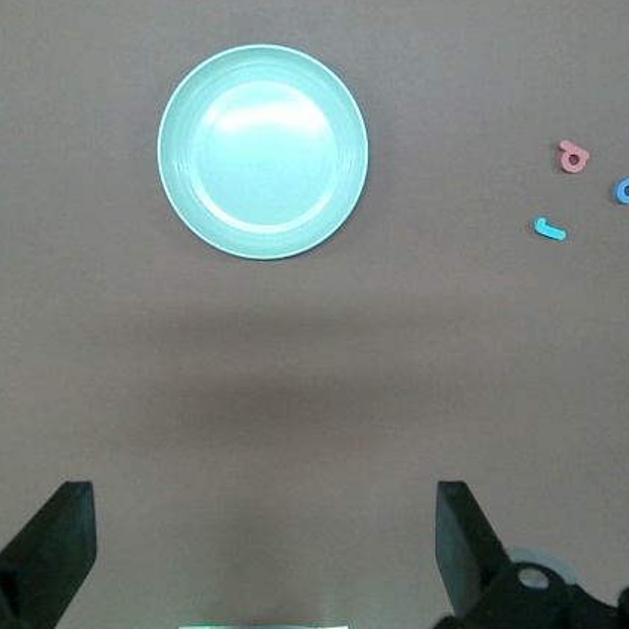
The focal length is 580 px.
I want to know the distance between the gripper fingertips and the green plate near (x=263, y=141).
(A) 441 millimeters
(B) 961 millimeters
=> A
